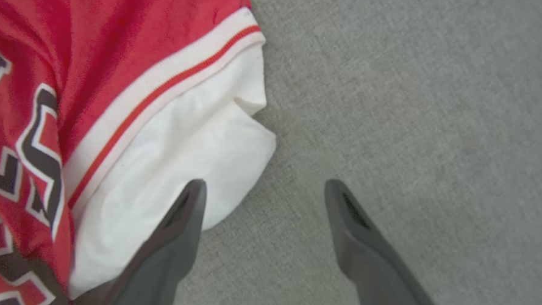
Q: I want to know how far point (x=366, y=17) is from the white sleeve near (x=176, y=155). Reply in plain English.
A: The real-world distance between point (x=366, y=17) and the white sleeve near (x=176, y=155) is approximately 11.6 cm.
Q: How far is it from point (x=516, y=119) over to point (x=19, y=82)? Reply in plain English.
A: The Euclidean distance from point (x=516, y=119) to point (x=19, y=82) measures 25.4 cm.
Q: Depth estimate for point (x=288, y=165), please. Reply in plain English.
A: In camera coordinates, point (x=288, y=165) has a depth of 15.5 cm.
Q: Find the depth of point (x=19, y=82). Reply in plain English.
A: The camera is separated from point (x=19, y=82) by 12.8 cm.
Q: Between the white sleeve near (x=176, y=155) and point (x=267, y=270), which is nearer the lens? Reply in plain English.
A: Of point (x=267, y=270) and the white sleeve near (x=176, y=155), nearest the camera position is the white sleeve near (x=176, y=155).
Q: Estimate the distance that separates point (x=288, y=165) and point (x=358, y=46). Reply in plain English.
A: Taking depth into account, point (x=288, y=165) and point (x=358, y=46) are 6.9 cm apart.
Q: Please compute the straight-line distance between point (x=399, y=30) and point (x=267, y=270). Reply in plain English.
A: Going straight from point (x=399, y=30) to point (x=267, y=270) covers 14.4 cm.
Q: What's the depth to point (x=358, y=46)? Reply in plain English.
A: The camera's distance to point (x=358, y=46) comes out to 15.3 cm.
